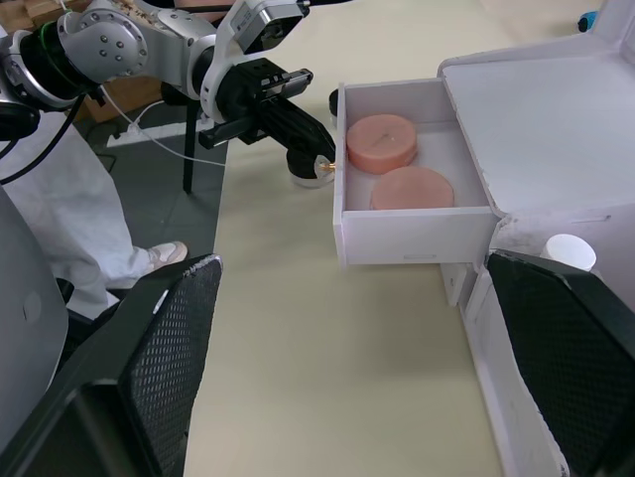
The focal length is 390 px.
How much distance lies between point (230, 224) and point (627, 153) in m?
0.31

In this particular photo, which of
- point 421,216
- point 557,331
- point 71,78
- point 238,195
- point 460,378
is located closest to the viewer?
point 557,331

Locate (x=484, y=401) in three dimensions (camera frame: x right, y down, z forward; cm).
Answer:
(11.2, 11.2, 25.5)

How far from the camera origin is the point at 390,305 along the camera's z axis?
30.9cm

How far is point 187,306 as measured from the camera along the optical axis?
78 millimetres

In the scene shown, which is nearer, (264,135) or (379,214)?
(379,214)

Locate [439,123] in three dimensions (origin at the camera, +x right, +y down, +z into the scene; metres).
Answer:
(0.104, -0.092, 0.327)

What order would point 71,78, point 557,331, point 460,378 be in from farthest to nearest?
1. point 71,78
2. point 460,378
3. point 557,331

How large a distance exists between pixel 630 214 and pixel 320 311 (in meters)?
0.21

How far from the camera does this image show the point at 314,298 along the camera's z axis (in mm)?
319

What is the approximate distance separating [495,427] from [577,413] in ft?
0.67

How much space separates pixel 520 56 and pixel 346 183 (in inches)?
6.60

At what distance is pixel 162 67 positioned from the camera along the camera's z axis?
0.33 metres

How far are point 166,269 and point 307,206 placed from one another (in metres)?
0.31

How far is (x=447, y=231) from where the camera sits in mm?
233

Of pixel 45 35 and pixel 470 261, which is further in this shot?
pixel 45 35

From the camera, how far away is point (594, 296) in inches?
2.70

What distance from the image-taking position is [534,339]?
81 mm

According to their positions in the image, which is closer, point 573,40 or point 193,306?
point 193,306

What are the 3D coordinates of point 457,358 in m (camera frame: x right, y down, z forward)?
(0.102, 0.089, 0.277)

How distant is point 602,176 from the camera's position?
0.21 meters

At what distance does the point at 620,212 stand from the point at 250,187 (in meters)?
0.31

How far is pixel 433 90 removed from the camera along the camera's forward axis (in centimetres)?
31.1
